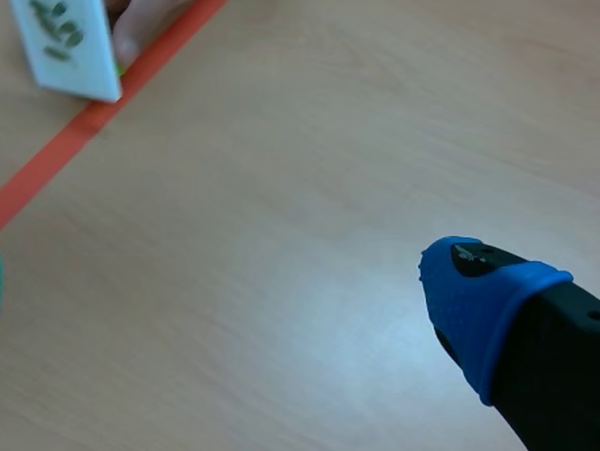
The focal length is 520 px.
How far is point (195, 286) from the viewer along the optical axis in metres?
0.299

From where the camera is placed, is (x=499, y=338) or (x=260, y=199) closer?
(x=499, y=338)

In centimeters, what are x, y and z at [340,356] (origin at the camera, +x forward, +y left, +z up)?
(29.3, -2.3, -7.5)

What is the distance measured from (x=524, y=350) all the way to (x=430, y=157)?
29.7 centimetres

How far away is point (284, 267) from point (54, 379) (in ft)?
0.469

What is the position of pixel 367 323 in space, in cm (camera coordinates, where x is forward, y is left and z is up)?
(30.5, -3.9, -5.8)

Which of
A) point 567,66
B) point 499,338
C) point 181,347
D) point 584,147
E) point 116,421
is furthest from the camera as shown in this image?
point 567,66

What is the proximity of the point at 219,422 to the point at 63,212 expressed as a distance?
0.157 metres

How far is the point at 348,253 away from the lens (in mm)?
325

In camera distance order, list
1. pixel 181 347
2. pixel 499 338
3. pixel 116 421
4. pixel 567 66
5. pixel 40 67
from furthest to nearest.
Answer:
1. pixel 567 66
2. pixel 40 67
3. pixel 181 347
4. pixel 116 421
5. pixel 499 338

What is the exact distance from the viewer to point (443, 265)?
10.6 cm

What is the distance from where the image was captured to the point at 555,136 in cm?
40.1

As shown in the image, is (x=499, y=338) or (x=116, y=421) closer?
(x=499, y=338)

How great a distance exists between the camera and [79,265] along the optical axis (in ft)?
0.963

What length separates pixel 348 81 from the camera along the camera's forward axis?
15.55 inches

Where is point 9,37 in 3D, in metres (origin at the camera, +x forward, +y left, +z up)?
(0.364, 0.212, 0.138)

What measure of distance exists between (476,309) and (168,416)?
213 mm

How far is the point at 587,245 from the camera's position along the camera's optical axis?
358 mm

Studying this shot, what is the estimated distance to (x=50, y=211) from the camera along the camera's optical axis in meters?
0.306

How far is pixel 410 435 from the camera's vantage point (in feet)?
0.916

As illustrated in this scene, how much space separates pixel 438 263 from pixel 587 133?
1.185ft

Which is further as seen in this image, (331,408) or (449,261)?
(331,408)

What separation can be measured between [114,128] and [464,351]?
0.302 meters
